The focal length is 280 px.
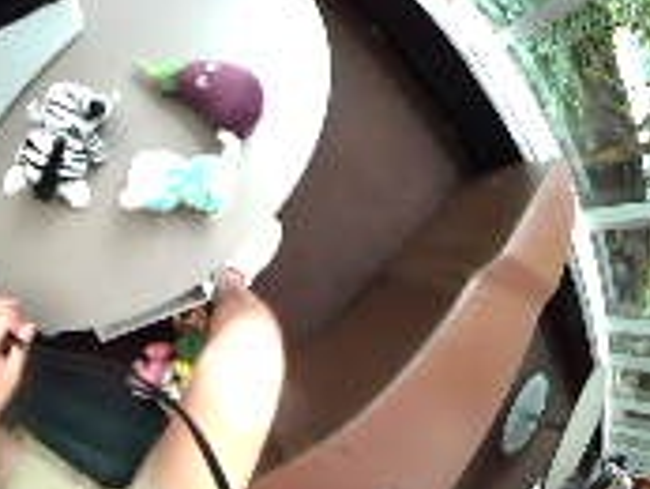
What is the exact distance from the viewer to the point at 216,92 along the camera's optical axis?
32.3 centimetres

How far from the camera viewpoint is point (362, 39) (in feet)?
3.51

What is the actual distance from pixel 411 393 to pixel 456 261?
38.9 centimetres

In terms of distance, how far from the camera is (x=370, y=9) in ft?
3.48

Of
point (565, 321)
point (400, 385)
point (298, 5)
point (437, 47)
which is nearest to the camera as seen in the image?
point (298, 5)

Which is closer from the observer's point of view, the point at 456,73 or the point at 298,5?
the point at 298,5

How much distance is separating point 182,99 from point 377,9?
1.22 meters

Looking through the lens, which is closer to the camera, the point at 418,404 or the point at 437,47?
the point at 418,404

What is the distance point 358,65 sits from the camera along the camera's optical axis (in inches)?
41.38

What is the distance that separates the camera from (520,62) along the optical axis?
42.61 inches

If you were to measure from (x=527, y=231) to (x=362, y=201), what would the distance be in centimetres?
56.3

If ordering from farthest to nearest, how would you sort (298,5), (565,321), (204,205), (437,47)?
(565,321) > (437,47) > (298,5) > (204,205)

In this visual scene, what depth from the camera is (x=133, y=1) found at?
0.32m

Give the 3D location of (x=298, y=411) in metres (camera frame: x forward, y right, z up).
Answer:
(0.639, -0.062, -0.409)

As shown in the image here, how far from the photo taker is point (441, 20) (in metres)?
0.84

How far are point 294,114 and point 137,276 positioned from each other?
0.35 metres

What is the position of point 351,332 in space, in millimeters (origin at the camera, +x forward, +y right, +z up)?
(824, 77, -262)

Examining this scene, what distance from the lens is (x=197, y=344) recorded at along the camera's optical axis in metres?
0.68

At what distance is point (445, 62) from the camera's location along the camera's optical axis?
1.03 metres

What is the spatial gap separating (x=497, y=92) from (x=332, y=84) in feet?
2.25

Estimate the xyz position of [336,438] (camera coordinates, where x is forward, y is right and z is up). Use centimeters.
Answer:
(52.0, 2.4, -39.7)

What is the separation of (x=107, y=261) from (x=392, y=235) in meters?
0.93

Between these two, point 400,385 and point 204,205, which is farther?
point 400,385
